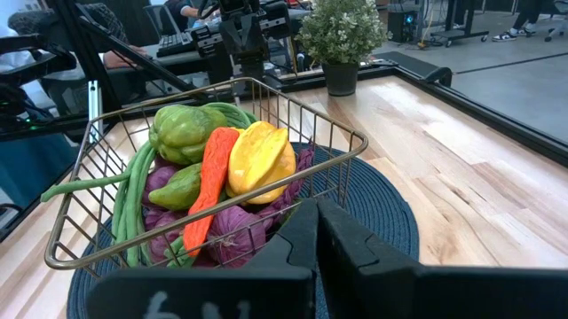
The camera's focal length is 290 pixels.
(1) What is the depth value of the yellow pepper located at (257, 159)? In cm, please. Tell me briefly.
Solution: 27.6 centimetres.
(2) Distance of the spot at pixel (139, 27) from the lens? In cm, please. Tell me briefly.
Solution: 218.7 centimetres from the camera.
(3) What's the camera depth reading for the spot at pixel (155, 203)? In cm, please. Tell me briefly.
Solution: 24.7 centimetres.
